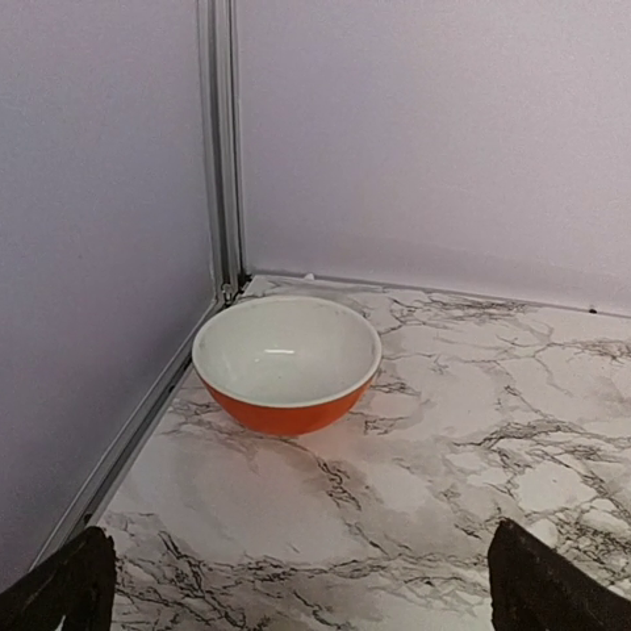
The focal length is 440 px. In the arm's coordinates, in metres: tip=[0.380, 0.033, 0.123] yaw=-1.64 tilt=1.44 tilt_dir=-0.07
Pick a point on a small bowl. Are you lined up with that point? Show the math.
Small bowl: pixel (285, 362)
Spot straight below the gripper: below the picture
Offset right in the picture ≈ -0.009 m
Offset up in the picture ≈ 0.199 m
Picture right, in the arm's axes = (cos(yaw), sin(yaw)) = (cos(-1.64), sin(-1.64)) = (-0.069, -0.998)
Picture up, in the arm's axes = (-sin(yaw), cos(yaw)) = (0.998, -0.069)
Move = offset right × picture right + offset up × picture up = -0.009 × (-0.069, -0.998) + 0.199 × (0.998, -0.069) = (0.199, -0.005) m
New position = tip + move = (0.380, 0.033) + (0.199, -0.005) = (0.579, 0.028) m
Length of the move = √(0.199² + (-0.005)²) = 0.199 m
Lined up (within 0.02 m)? 0.199 ≥ 0.02, so no
